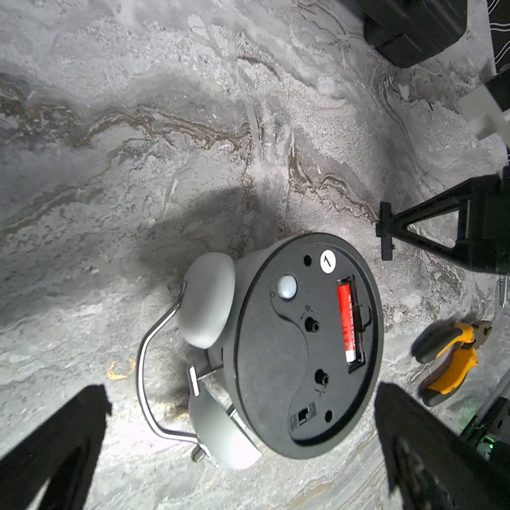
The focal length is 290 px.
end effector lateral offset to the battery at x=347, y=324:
right 6.6 centimeters
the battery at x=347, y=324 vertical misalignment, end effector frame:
down 3.8 centimeters
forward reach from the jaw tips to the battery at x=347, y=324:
7.7 centimeters
